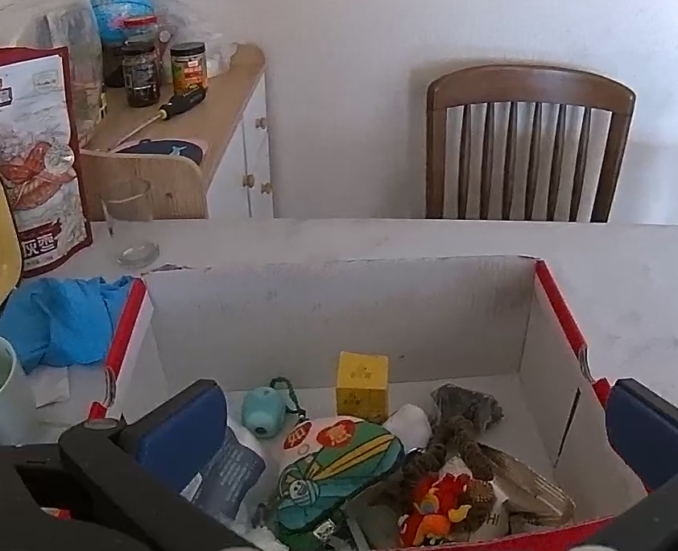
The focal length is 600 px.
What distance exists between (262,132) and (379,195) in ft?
1.06

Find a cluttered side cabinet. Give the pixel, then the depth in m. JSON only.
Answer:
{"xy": [199, 124], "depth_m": 0.877}

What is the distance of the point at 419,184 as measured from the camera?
1.34 metres

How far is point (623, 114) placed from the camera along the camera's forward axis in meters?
1.12

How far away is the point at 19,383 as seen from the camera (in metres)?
0.37

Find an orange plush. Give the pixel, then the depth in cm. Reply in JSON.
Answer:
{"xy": [436, 503], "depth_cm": 30.1}

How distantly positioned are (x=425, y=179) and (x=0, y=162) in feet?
3.19

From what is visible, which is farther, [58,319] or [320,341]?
[58,319]

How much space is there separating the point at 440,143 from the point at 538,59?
294 mm

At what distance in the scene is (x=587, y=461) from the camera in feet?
1.04

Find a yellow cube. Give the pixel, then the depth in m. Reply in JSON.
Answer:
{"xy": [361, 386], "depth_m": 0.357}

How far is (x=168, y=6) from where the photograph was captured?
1.08 m

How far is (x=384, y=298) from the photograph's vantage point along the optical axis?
414 millimetres

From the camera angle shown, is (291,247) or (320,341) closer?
(320,341)

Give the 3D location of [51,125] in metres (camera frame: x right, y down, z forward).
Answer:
(-0.290, -0.143, 0.539)

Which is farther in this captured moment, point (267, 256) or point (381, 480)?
point (267, 256)

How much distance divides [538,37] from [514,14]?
0.07m

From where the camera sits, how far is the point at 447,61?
118.4cm

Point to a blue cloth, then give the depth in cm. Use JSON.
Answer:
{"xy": [62, 317], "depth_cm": 47.0}

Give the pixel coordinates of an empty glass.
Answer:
[130, 213]

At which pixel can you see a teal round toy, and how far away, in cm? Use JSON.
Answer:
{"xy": [263, 412], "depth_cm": 41.1}

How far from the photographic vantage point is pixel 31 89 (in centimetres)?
51.1

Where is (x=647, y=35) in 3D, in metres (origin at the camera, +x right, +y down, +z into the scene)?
(0.670, -0.530, 1.127)
